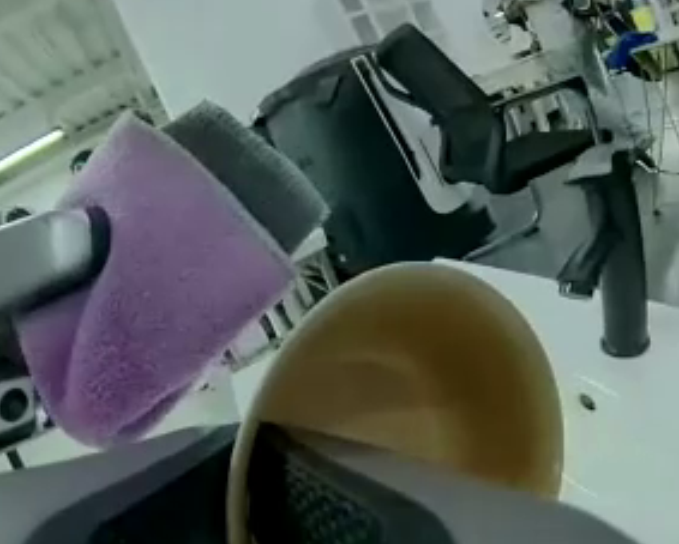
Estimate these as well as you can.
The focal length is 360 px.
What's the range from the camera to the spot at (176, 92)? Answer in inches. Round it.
roughly 61 in
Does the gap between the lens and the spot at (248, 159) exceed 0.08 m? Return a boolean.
true
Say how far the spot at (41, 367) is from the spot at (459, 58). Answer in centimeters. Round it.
roughly 369 cm
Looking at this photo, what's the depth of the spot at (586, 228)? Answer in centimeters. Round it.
roughly 158 cm
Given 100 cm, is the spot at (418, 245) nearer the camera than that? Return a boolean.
false
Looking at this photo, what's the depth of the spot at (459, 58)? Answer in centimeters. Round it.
roughly 300 cm
